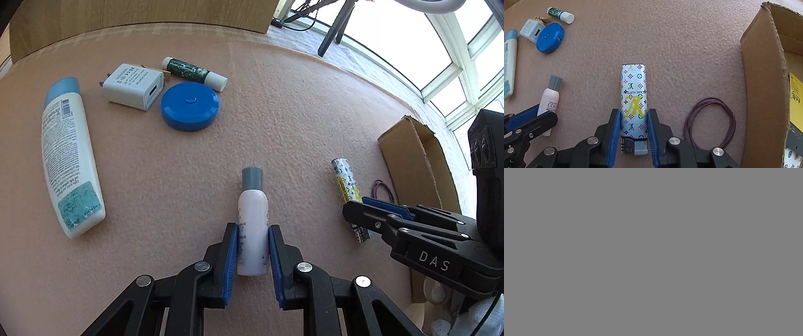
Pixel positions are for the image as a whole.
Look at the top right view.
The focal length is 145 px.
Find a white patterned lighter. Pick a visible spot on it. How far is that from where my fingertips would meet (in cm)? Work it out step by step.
Where the fingertips would meet: pixel (634, 116), depth: about 12.9 cm
White patterned lighter: pixel (633, 82), depth: about 12.8 cm
Ahead = object depth - fingertip depth = 12.8 - 12.9 = -0.1 cm
Right of the fingertips: about -0.1 cm
Down from the fingertips: about -3.1 cm
Straight-line distance = sqrt(ahead^2 + right^2 + down^2) = sqrt((-0.1)^2 + (-0.1)^2 + (-3.1)^2) = 3.1 cm
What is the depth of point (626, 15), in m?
0.172
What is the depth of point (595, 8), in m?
0.190
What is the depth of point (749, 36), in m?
0.100
